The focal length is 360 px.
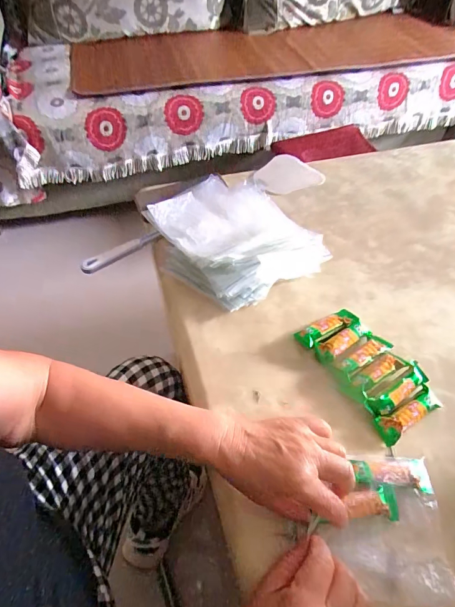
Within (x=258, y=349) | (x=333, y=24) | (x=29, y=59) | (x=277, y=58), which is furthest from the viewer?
(x=277, y=58)

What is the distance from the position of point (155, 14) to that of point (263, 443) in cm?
148.3

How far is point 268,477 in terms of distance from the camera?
0.299m

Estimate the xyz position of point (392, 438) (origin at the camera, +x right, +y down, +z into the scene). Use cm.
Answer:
(18.1, 14.9, 38.1)

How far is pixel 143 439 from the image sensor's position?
321mm

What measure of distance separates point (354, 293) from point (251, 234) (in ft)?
0.571

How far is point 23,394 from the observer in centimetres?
30.5

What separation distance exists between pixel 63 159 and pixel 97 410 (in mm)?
981

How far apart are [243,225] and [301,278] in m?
0.119

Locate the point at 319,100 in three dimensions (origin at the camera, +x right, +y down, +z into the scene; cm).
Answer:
(29.5, -64.6, 119.6)

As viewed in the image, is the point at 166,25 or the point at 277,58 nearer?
the point at 166,25

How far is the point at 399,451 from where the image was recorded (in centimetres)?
37.7

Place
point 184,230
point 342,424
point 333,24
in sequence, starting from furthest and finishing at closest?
point 333,24 → point 184,230 → point 342,424

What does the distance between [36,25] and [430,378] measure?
5.170 feet

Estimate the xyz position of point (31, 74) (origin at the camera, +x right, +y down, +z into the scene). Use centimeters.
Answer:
(-59.0, -68.4, 113.5)

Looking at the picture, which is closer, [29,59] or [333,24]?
[29,59]

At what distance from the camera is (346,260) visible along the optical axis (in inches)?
22.59

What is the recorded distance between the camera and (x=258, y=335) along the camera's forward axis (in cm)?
48.2

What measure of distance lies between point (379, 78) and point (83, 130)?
93.8 centimetres

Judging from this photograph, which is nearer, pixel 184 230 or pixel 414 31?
pixel 184 230

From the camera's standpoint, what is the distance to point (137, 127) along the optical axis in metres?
1.095

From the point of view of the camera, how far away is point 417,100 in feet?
4.125

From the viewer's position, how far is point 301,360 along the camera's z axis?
45.4 cm
